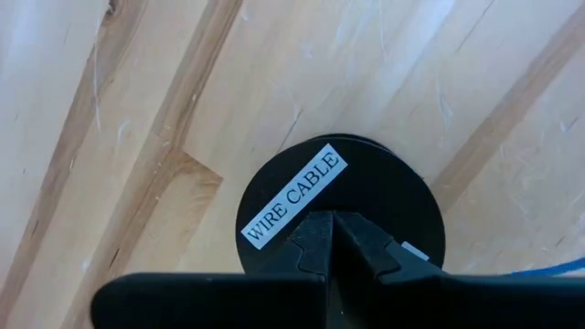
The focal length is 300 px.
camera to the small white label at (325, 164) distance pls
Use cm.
Looks like 10 centimeters.
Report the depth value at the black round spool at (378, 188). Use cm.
Its depth is about 10 centimeters.
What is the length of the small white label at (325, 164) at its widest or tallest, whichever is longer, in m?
around 0.05 meters
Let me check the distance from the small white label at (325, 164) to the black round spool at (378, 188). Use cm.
approx 2 centimeters
